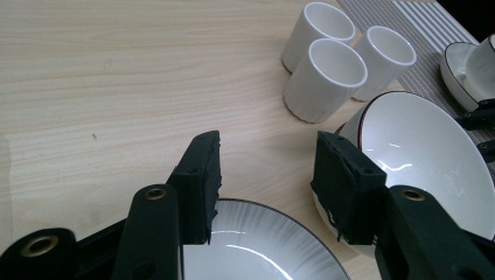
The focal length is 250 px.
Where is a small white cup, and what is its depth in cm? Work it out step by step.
Location: (323, 22)
Edge pixels: (286, 44), (344, 15)
Span in the image = √((344 − 286)² + (44 − 15)²) = 65 px
Real span ≈ 7.3 cm
Distance from the camera = focal length × real span / span in the image = 250 × 7.3 / 65 = 28.1 cm
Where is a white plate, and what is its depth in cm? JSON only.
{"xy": [263, 247], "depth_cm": 18.6}
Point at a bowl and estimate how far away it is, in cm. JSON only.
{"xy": [404, 132], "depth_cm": 20.3}
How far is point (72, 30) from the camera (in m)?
0.258
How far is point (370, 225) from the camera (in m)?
0.078
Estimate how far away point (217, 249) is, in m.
0.182
